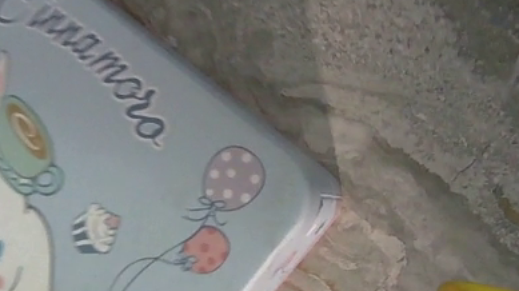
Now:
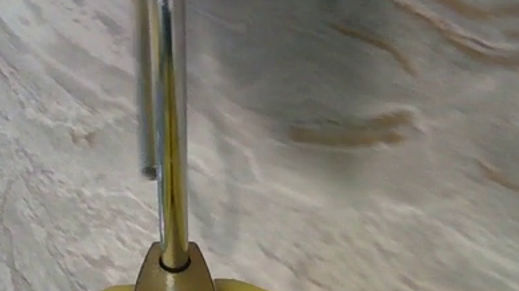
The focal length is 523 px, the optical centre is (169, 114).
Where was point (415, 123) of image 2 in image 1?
out of view
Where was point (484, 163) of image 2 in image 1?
out of view
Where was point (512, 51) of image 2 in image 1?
out of view
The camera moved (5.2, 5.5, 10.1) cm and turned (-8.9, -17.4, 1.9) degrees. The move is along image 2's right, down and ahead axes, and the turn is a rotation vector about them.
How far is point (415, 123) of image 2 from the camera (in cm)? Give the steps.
Match in image 1: out of view, so can't triangulate
Depth by eye ~ 8.9 cm
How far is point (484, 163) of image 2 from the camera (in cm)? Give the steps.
Match in image 1: out of view, so can't triangulate
Depth by eye ~ 8.1 cm
